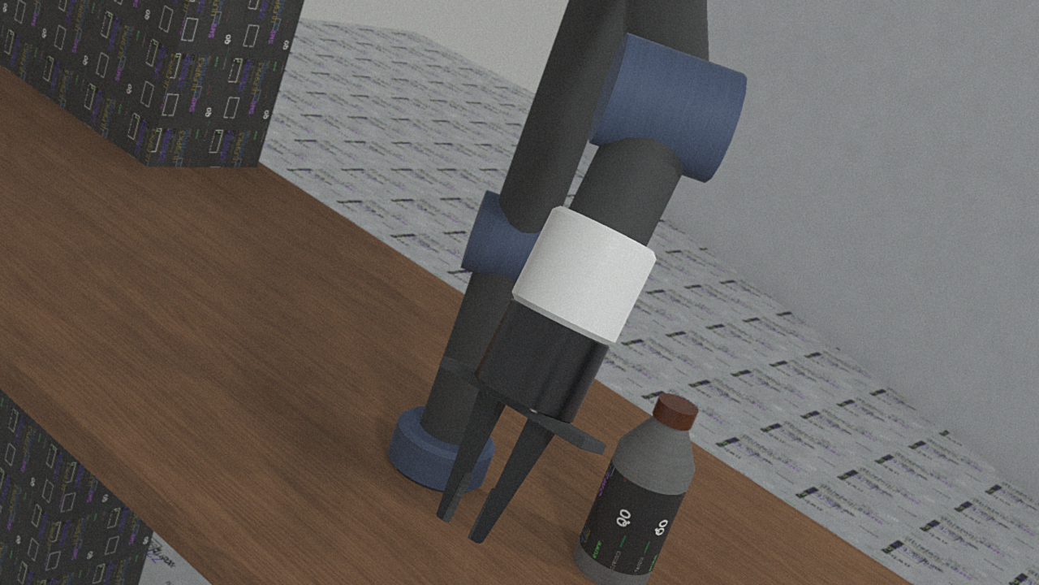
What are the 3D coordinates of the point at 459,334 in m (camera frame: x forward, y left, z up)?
(1.001, 0.045, -0.031)

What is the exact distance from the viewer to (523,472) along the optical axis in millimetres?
699

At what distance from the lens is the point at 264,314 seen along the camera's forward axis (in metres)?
1.212

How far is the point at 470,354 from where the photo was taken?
0.999m

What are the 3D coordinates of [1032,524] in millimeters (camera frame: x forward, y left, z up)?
(3527, -1334, -602)

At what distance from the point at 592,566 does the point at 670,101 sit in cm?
42.0

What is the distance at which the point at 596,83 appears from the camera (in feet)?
3.021

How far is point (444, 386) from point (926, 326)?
3.324 meters

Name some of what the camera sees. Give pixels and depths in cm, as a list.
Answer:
- bottle [639,496]: 95.3 cm

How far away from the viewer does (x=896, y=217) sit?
4220 millimetres

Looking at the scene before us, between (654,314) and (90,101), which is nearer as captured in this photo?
(90,101)

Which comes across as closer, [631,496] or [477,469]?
[631,496]

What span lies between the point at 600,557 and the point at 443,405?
161 mm

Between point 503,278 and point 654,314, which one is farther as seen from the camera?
point 654,314

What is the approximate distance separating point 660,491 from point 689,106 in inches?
14.08

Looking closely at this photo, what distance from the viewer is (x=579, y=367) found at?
2.259 feet

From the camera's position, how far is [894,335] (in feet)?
13.709

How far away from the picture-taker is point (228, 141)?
1529 millimetres
